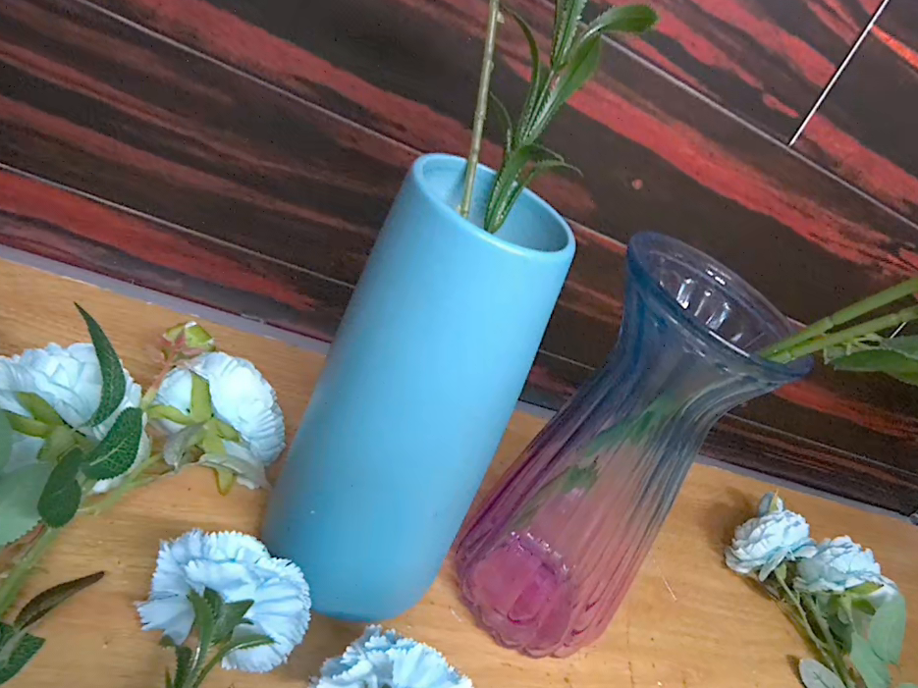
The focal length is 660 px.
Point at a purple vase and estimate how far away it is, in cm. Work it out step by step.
Position in the image: (555, 541)
Endpoints: (475, 616), (740, 278)
Span in pixels = √((740 - 475)² + (616 - 278)²) = 429 px
Physical span ≈ 22.4 cm
Distance = focal length · physical span / span in pixels = 660 · 22.4 / 429 = 34.5 cm
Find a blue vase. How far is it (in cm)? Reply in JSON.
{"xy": [457, 291], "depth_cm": 24.8}
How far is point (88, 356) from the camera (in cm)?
30.0
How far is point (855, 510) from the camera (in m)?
0.739
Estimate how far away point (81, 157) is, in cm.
40.0
